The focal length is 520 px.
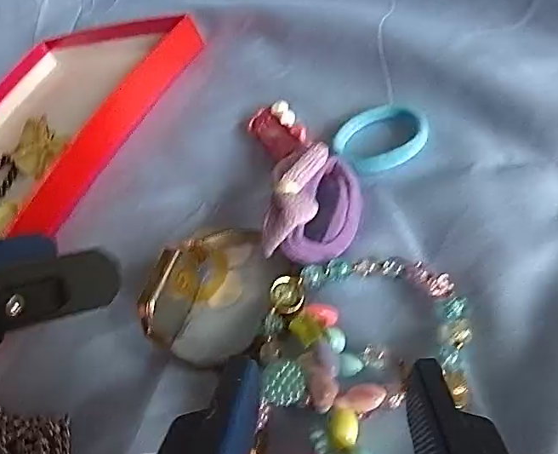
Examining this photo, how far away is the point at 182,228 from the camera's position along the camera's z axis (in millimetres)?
234

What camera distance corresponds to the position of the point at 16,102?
434 millimetres

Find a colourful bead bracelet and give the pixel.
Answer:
[342, 376]

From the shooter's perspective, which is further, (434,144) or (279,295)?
(434,144)

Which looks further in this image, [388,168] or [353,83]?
[353,83]

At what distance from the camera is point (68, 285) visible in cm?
14.8

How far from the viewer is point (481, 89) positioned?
0.198 meters

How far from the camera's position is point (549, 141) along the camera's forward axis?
6.81 inches

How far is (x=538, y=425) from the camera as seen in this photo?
0.114 meters

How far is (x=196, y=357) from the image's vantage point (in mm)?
180

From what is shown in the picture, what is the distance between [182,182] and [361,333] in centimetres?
13.1

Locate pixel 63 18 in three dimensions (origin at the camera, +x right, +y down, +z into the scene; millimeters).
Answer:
(-249, -235, 527)

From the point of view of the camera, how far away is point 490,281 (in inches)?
5.98

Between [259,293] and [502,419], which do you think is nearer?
[502,419]

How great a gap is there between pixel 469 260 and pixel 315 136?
0.099 m

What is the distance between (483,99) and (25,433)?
0.233 m

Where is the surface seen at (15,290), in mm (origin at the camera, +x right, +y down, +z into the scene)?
(-74, 17, 134)

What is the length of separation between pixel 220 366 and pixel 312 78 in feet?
0.504
